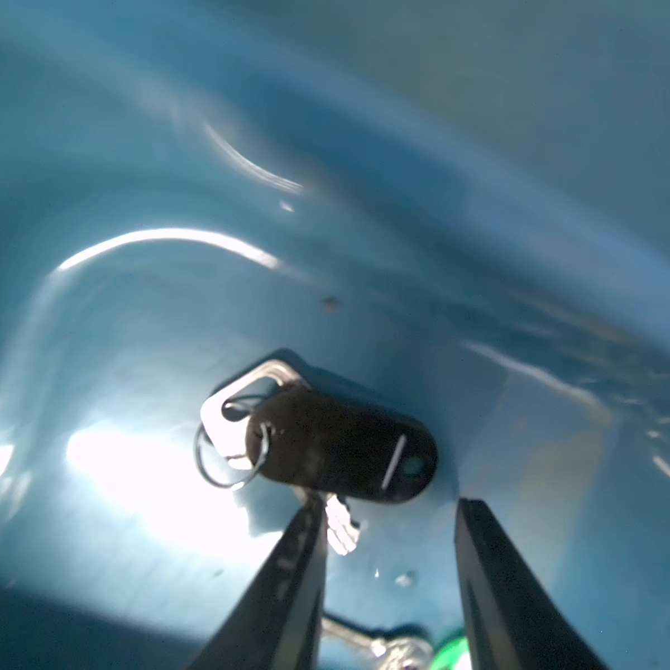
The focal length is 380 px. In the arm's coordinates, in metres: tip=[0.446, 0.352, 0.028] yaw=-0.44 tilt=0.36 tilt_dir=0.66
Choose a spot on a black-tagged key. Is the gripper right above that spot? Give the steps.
Black-tagged key: at (341, 448)
Going straight down, the gripper lands at: (394, 514)
Offset right in the picture ~ -0.015 m
Offset up in the picture ~ 0.022 m
Picture right, in the arm's axes = (cos(yaw), sin(yaw)) = (cos(-0.44), sin(-0.44)) = (0.905, -0.426)
Picture up, in the arm's axes = (-sin(yaw), cos(yaw)) = (0.426, 0.905)
Move = offset right * picture right + offset up * picture up = -0.015 * (0.905, -0.426) + 0.022 * (0.426, 0.905) = (-0.004, 0.026) m
New position = tip + move = (0.446, 0.352) + (-0.004, 0.026) = (0.442, 0.378) m
Distance to move = sqrt((-0.004)**2 + 0.026**2) = 0.026 m
Lined up (within 0.02 m)? 0.026 >= 0.02, so no
